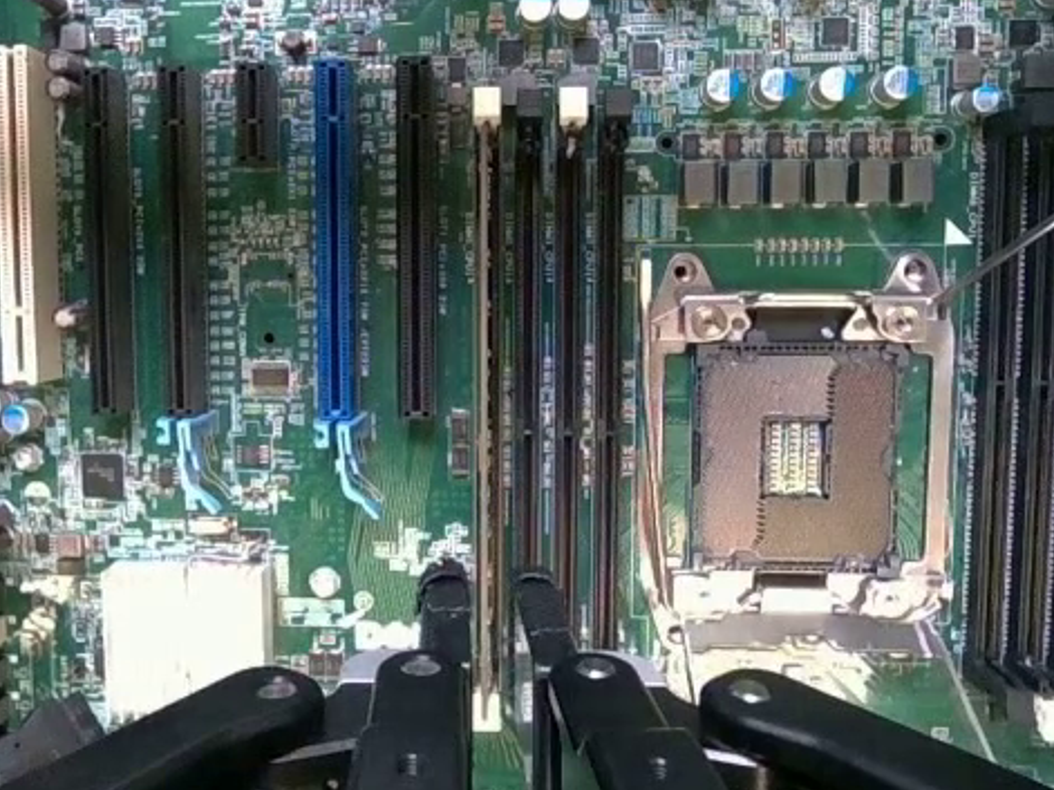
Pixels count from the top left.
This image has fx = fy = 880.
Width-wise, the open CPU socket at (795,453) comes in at 0.073 m.
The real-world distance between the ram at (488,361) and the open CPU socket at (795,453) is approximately 0.081 m.
